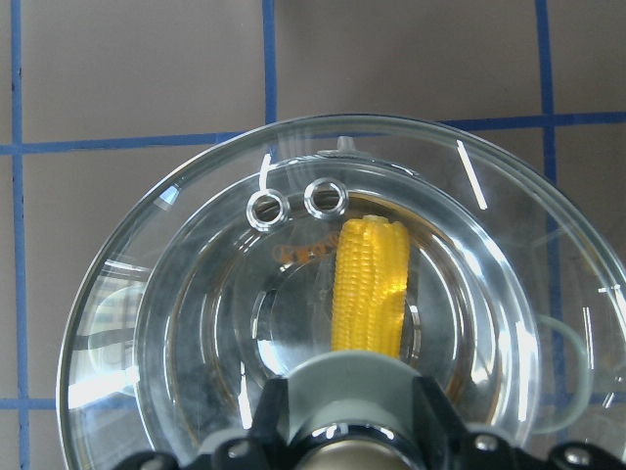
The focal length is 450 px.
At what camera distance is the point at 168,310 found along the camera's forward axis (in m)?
0.247

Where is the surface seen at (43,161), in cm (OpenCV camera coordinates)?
(-25.8, -6.6, 42.2)

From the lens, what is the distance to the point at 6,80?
0.427 metres

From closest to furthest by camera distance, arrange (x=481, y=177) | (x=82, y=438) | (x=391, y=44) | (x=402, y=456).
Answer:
(x=402, y=456)
(x=82, y=438)
(x=481, y=177)
(x=391, y=44)

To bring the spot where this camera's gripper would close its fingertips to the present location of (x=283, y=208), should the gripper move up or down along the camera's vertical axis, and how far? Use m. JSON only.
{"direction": "up", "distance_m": 0.074}

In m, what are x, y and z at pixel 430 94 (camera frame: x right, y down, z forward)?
(0.098, -0.120, 0.396)

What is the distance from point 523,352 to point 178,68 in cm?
36.4

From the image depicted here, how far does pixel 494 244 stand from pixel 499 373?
0.078 metres

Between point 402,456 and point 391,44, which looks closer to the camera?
point 402,456

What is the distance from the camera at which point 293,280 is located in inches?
12.98

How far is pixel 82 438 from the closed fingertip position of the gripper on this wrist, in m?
0.122

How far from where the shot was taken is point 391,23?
39.9cm

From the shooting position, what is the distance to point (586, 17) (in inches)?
15.23

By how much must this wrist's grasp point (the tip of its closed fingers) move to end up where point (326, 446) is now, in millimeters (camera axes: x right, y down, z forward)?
(-9, 0, -33)

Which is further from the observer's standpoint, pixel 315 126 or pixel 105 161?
pixel 105 161

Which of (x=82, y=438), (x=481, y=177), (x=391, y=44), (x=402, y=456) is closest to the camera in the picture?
(x=402, y=456)

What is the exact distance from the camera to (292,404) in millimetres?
147

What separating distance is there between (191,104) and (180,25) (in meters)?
0.074

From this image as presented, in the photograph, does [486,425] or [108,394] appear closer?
[108,394]

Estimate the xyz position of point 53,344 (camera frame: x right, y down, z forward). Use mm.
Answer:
(-246, 104, 417)

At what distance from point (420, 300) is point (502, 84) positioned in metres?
0.207

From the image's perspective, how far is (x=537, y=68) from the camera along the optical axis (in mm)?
389

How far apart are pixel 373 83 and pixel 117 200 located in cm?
25.4

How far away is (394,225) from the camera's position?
28.8cm

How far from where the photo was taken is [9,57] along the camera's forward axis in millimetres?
427

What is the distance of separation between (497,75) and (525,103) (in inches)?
1.34

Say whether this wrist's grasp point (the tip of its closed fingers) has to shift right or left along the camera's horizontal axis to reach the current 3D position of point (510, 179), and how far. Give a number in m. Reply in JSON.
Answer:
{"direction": "right", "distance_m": 0.080}
